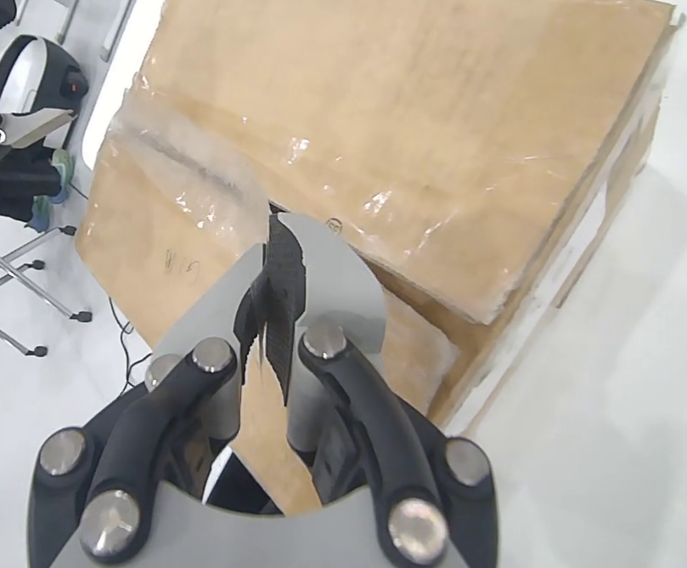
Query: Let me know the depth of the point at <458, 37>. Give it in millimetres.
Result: The point at <458, 37> sits about 163 millimetres away.
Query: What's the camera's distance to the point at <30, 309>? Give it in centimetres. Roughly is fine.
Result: 195 centimetres, roughly.
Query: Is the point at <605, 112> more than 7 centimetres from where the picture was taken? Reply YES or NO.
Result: YES
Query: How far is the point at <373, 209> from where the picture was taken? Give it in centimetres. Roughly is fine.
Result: The camera is 18 centimetres from the point at <373, 209>.
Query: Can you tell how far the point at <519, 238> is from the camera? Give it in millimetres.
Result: 143 millimetres, roughly.
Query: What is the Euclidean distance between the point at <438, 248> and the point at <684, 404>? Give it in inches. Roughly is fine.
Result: About 8 inches, straight-line.
